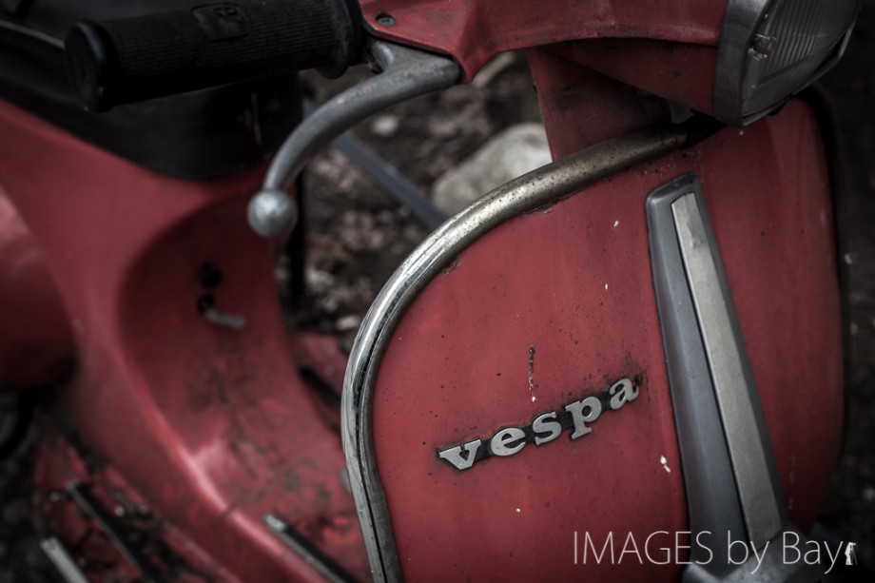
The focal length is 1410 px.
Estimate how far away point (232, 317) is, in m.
1.205
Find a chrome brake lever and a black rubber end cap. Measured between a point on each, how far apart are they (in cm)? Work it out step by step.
Chrome brake lever: at (340, 118), depth ~ 83.0 cm
Black rubber end cap: at (89, 65), depth ~ 77.3 cm
Offset across the image ~ 13.6 cm
Depth offset = 83.0 - 77.3 = 5.7 cm
Total distance = sqrt(offset across the image**2 + depth offset**2) = sqrt(13.6**2 + 5.7**2) = 14.7 cm
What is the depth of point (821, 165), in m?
0.996
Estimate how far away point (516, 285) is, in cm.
84.0
